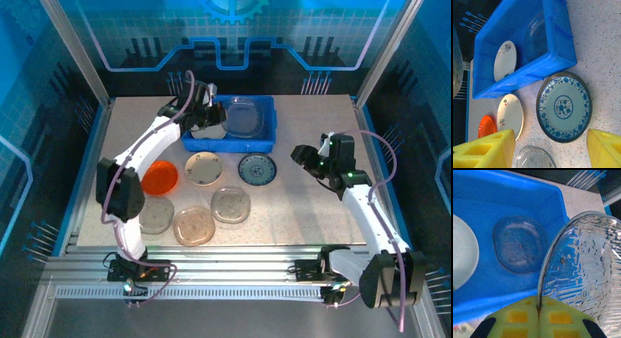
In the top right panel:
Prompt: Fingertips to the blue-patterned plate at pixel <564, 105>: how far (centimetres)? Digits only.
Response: 21.3

